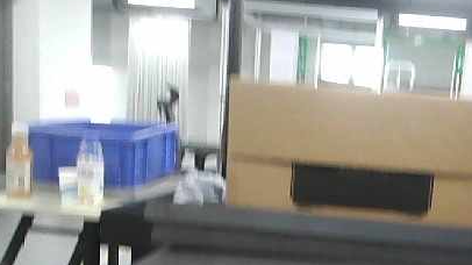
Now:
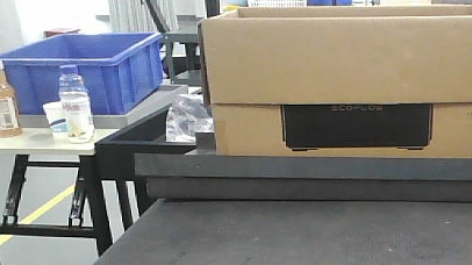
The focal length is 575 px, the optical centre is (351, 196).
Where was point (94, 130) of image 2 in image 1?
[103, 200]
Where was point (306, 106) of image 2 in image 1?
[315, 167]
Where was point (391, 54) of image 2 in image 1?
[398, 126]
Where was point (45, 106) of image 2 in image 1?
[61, 170]
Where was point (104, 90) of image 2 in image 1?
[118, 165]
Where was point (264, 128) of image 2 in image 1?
[273, 185]
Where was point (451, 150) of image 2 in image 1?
[449, 222]
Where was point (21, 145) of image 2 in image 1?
[29, 206]
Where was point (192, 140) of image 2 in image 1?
hidden
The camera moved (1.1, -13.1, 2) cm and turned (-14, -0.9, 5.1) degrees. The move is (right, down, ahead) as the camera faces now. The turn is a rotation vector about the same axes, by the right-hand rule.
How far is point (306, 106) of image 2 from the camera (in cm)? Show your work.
Same point in image 1: (315, 167)
Lens distortion: small
With the camera's turn undone = (315, 167) rotated by (14, 0.9, -5.1) degrees = (314, 25)
Parallax in y = 25 - 106 = -81 px
Pixels from centre = 25 - 196 = -171 px
Depth = (focal length * move down - pixels from centre * move ahead) / parallax = (575 * (-13.1) - (-171) * 2) / (-81) = (-7532.5 - (-342)) / (-81) = -7190.5 / (-81) = 88.8 cm
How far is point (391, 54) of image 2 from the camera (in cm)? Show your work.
Same point in image 1: (398, 126)
Lens distortion: small
With the camera's turn undone = (398, 126) rotated by (14, 0.9, -5.1) degrees = (397, -29)
Parallax in y = -29 - 54 = -83 px
Pixels from centre = -29 - 196 = -225 px
Depth = (focal length * move down - pixels from centre * move ahead) / parallax = (575 * (-13.1) - (-225) * 2) / (-83) = (-7532.5 - (-450)) / (-83) = -7082.5 / (-83) = 85.3 cm
